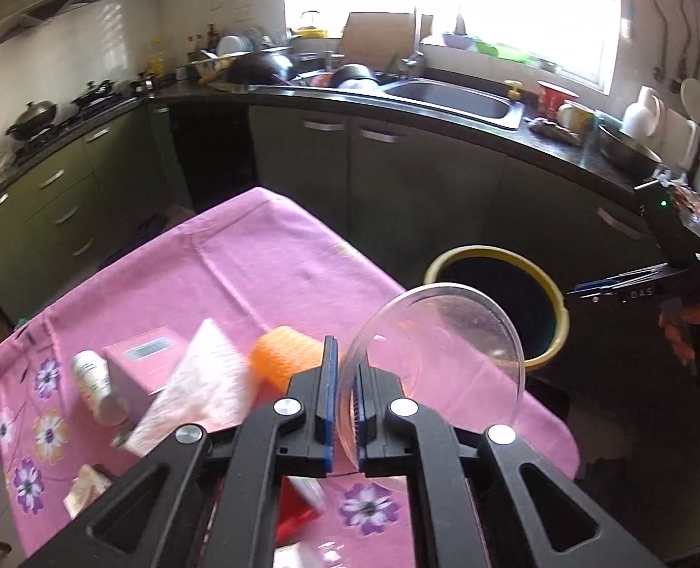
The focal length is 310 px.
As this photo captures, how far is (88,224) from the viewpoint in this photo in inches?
46.89

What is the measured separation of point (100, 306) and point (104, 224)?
1.40 meters

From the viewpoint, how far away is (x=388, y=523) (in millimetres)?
193

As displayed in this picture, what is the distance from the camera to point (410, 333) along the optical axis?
0.14 m

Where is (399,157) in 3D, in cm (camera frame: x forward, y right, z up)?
(72.2, 12.3, 31.0)

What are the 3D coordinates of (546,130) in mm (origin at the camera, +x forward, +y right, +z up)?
(578, 478, 362)

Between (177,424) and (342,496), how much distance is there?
139 mm

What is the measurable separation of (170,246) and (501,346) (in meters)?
0.42

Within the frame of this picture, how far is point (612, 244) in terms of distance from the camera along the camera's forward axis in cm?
52.5

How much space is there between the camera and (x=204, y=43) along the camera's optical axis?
1240mm

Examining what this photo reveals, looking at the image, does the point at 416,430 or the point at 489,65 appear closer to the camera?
the point at 416,430

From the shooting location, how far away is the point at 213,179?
1.24 metres

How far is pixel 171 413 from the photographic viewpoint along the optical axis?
0.18m

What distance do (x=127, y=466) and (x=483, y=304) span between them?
1.064 feet

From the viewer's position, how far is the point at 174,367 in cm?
21.2

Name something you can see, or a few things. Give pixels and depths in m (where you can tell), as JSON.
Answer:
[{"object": "counter", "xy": [312, 101], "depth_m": 0.737}, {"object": "bin", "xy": [499, 312]}]

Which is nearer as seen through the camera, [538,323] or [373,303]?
[373,303]

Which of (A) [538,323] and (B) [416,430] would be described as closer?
(B) [416,430]
